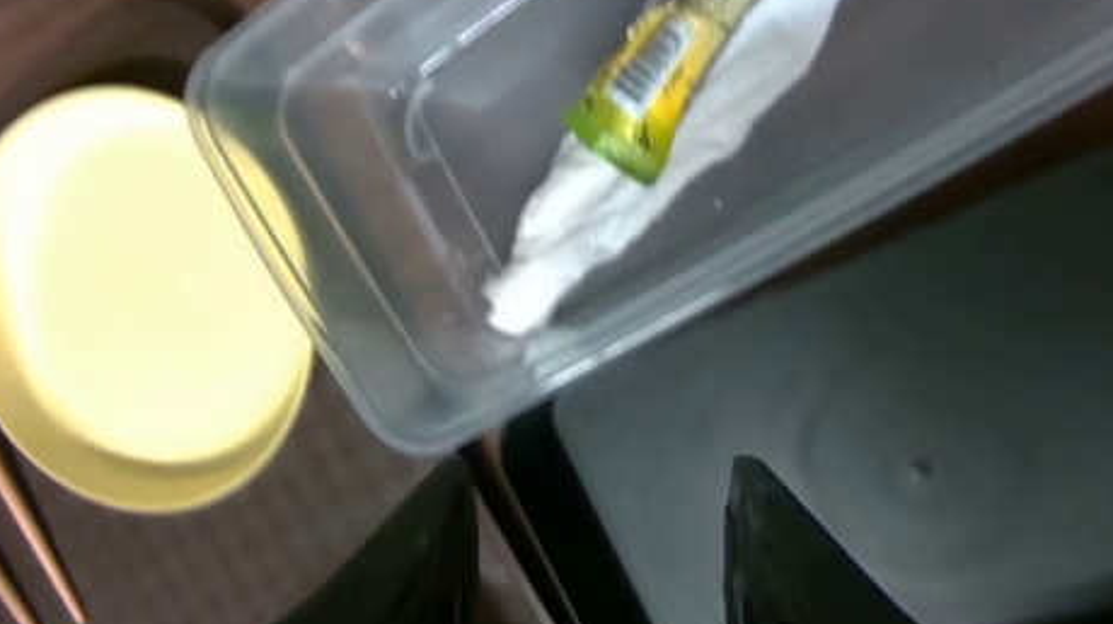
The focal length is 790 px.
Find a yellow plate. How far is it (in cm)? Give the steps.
Position in the image: (139, 349)
Endpoints: (14, 124), (214, 497)
Size in pixels = sqrt((214 - 14)^2 + (497 - 124)^2) = 423 px
Physical size: about 18.5 cm
Depth = focal length * physical size / size in pixels = 790 * 18.5 / 423 = 34.6 cm
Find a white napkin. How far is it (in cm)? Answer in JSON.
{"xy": [589, 211], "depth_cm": 28.7}
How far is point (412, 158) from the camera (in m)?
0.322
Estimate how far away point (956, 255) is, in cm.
28.3
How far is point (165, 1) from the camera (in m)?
0.343
